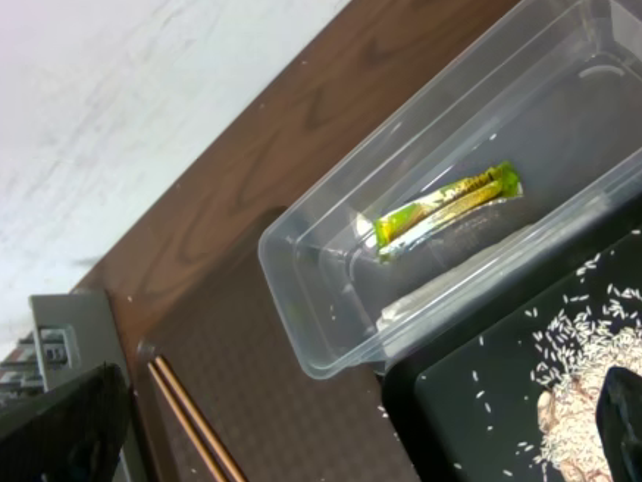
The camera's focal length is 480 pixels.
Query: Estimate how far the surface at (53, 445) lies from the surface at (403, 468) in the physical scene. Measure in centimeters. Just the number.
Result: 36.2
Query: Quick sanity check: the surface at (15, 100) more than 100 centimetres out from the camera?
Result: no
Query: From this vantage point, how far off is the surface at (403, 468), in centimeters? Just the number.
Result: 39.0
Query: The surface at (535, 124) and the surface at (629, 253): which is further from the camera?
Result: surface at (535, 124)
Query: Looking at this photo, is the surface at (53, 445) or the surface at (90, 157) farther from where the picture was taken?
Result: surface at (90, 157)
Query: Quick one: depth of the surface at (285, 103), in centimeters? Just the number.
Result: 55.3
